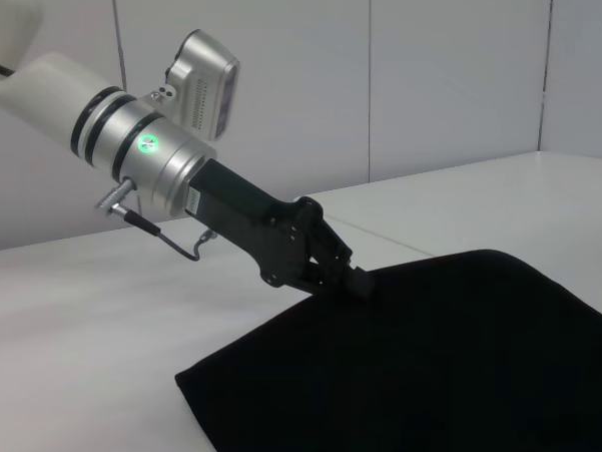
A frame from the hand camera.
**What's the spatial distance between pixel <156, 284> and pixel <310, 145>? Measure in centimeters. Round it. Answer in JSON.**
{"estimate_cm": 45}

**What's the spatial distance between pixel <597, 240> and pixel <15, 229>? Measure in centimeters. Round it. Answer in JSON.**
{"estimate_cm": 71}

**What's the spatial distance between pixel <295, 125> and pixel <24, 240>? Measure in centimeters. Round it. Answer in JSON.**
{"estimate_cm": 42}

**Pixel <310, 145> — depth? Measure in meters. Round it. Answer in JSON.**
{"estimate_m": 0.98}

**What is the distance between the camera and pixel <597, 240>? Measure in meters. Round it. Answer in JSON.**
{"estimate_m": 0.69}

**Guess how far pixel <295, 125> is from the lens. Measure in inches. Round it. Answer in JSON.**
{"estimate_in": 38}

